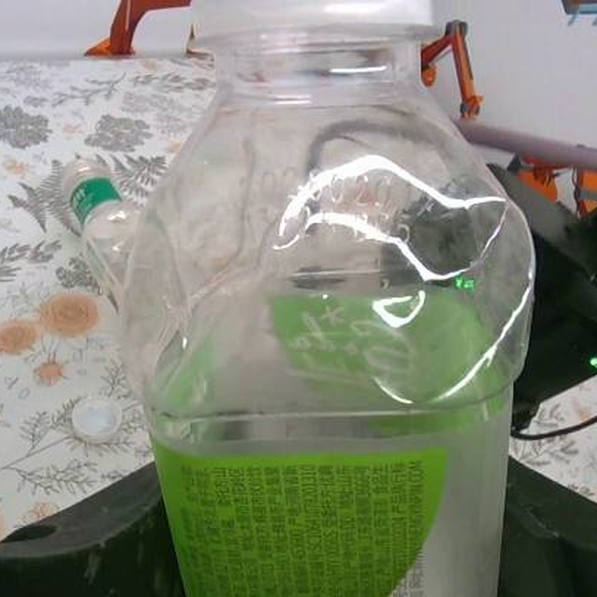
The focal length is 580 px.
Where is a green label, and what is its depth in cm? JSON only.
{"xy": [301, 543], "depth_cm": 7.5}
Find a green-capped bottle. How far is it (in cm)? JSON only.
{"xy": [96, 213], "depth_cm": 43.1}
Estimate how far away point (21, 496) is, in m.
0.344
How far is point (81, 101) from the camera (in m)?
0.582
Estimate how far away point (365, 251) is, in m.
0.072
